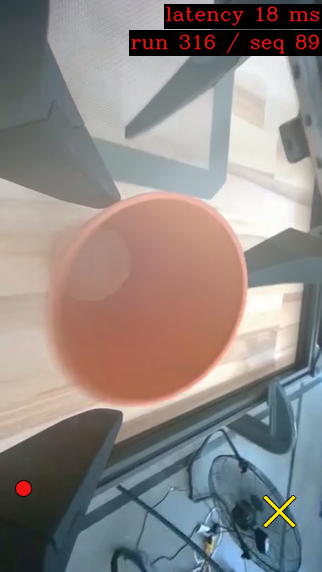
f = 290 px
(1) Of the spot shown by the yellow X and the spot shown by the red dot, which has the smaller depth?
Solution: the spot shown by the red dot
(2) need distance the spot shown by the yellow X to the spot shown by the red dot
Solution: 174.3 cm
